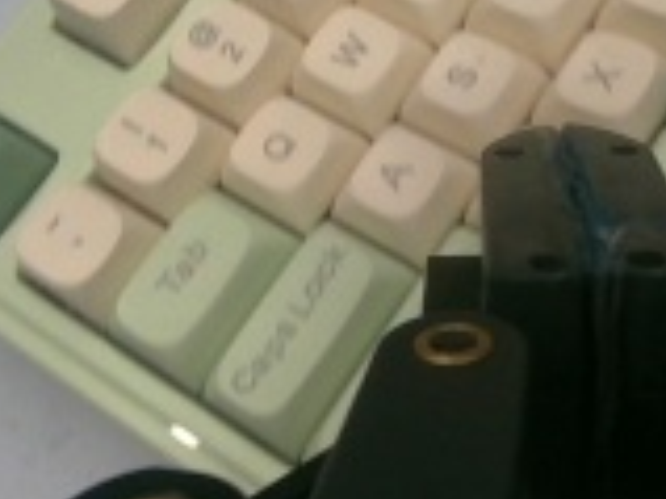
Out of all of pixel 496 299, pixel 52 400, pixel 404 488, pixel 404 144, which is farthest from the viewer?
pixel 52 400

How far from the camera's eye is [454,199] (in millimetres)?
133

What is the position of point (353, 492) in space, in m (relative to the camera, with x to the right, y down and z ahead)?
(0.002, 0.016, 0.062)

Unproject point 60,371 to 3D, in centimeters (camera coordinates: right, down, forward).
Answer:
(-4.0, 1.9, 14.9)

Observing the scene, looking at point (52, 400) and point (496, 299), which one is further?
point (52, 400)

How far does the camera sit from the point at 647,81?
12.6 cm

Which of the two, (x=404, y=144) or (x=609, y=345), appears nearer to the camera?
(x=609, y=345)

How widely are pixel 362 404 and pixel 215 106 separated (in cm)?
8.9

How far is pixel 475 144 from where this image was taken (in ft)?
0.442

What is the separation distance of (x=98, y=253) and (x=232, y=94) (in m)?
0.031

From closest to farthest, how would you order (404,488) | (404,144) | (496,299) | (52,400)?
1. (404,488)
2. (496,299)
3. (404,144)
4. (52,400)

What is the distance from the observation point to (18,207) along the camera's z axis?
159 millimetres

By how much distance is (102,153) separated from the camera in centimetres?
14.9

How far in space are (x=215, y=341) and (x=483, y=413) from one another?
2.93 inches

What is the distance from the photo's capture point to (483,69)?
0.447 ft

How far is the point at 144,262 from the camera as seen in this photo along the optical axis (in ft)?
0.476

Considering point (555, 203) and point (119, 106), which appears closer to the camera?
point (555, 203)

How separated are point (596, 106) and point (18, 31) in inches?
4.10

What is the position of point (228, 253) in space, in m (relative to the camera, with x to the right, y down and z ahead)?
(-0.014, 0.001, 0.139)

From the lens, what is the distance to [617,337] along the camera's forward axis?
0.264ft

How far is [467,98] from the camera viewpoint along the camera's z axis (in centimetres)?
13.5
